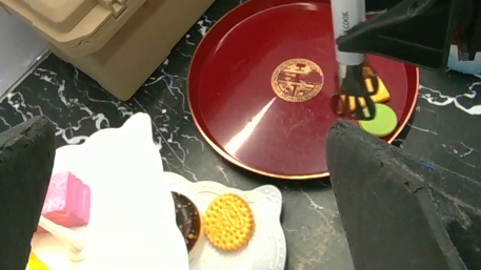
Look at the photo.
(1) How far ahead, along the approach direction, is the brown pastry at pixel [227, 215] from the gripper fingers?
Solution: 7.7 centimetres.
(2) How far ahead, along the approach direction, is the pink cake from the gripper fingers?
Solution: 3.9 centimetres.
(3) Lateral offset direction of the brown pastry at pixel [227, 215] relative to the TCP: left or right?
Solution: Right.
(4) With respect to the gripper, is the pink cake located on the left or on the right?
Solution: Left.
